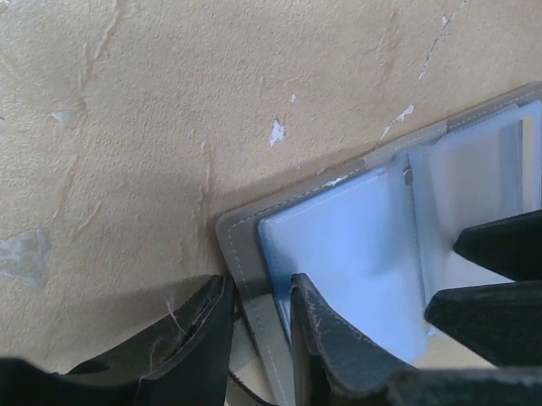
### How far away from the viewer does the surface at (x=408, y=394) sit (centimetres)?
3.1 cm

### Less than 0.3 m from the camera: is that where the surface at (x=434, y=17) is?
yes

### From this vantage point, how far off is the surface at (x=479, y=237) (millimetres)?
176 mm

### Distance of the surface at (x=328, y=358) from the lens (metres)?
0.076 m

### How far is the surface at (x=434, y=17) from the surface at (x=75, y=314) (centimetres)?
16.0 cm

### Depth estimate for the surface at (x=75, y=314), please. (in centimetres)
13.4 cm

